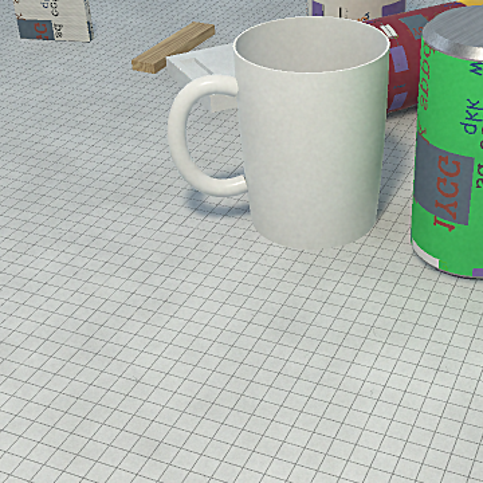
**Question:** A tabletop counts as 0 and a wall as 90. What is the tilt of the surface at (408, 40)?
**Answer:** 42 degrees.

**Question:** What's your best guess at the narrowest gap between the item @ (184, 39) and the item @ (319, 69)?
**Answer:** 8 inches.

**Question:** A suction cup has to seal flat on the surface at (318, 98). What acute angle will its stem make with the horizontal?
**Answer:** 0 degrees.

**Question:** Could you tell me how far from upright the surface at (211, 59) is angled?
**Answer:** 89 degrees.

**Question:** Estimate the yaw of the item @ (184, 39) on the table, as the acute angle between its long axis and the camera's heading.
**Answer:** 30 degrees.

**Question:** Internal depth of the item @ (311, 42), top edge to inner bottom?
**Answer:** 4 inches.

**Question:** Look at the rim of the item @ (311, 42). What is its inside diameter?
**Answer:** 3 inches.

